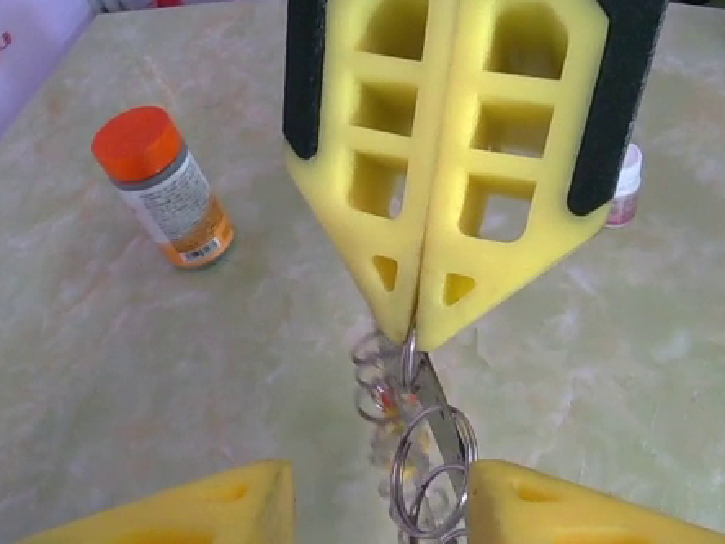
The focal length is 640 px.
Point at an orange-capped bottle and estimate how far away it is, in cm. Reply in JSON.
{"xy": [139, 147], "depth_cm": 38.5}
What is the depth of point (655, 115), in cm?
46.2
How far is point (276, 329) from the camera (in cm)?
41.3
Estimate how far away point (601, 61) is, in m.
0.083
